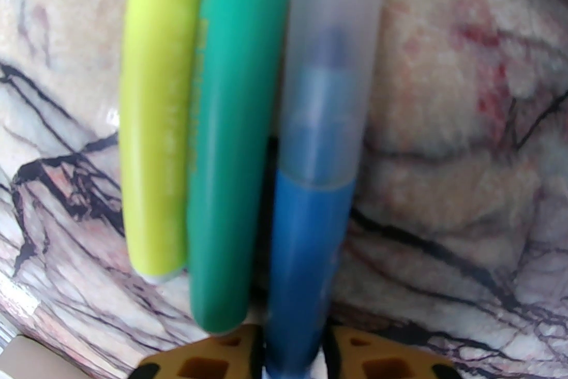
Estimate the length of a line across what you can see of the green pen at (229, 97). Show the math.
Physical span ≈ 1.3 cm
Opposite edges: (197, 93), (273, 104)
Span in the image = √((273 - 197)² + (104 - 93)²) = 77 px
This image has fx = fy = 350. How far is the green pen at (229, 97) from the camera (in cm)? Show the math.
Depth = focal length × physical span / span in the image = 350 × 1.3 / 77 = 5.9 cm
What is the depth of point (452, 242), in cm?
7.6
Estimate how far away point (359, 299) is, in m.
0.085
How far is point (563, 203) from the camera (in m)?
0.070
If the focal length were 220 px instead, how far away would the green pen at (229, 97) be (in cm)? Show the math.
Depth = focal length × physical span / span in the image = 220 × 1.3 / 77 = 3.7 cm
